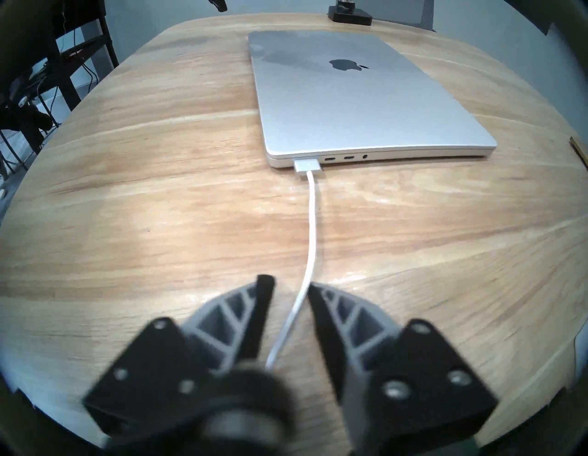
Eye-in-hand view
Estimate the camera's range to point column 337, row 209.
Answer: 14.9 cm
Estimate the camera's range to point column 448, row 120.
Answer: 19.0 cm
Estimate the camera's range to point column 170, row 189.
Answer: 15.3 cm
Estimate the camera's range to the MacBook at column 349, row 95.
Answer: 20.3 cm
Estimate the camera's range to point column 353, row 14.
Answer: 43.9 cm
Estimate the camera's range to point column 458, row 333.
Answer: 10.7 cm
